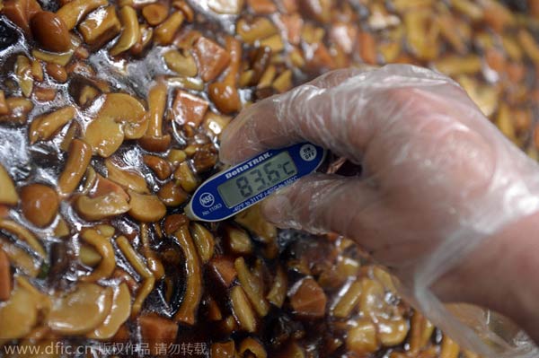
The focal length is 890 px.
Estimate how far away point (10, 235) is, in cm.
34.2
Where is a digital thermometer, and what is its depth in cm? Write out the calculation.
Pixel: (251, 180)
Endpoints: (185, 213), (322, 148)
Size in the image = sqrt((322 - 185)^2 + (213 - 148)^2) = 152 px
Actual size: about 6.1 cm
Distance = focal length * actual size / size in the image = 890 * 6.1 / 152 = 35.7 cm
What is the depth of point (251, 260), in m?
0.391
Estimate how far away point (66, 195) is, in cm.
35.6
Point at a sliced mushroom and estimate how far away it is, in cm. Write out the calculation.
Pixel: (191, 278)
Endpoints: (187, 225), (190, 324)
Size in the image = sqrt((190 - 187)^2 + (324 - 225)^2) = 99 px
Actual size: about 4.1 cm
Distance = focal length * actual size / size in the image = 890 * 4.1 / 99 = 36.9 cm
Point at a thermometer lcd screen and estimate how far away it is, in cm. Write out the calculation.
Pixel: (258, 179)
Endpoints: (222, 197), (293, 161)
Size in the image = sqrt((293 - 222)^2 + (197 - 161)^2) = 80 px
Actual size: about 3.2 cm
Distance = focal length * actual size / size in the image = 890 * 3.2 / 80 = 35.6 cm
